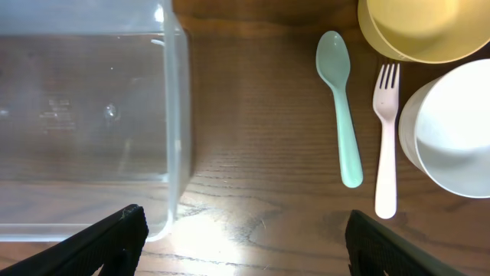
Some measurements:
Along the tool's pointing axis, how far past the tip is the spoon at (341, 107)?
Roughly 0.173 m
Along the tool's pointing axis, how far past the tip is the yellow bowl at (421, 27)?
Roughly 0.200 m
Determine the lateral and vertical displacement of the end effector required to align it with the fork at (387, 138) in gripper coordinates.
Right by 0.149 m and down by 0.037 m
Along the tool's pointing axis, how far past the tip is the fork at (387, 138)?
Roughly 0.162 m
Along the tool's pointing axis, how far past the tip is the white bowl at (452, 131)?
Roughly 0.165 m
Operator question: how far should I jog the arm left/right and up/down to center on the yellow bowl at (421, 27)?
Right by 0.178 m and up by 0.068 m
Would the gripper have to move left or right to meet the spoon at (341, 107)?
Right
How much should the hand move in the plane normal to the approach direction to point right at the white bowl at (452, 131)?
Right by 0.217 m and down by 0.030 m
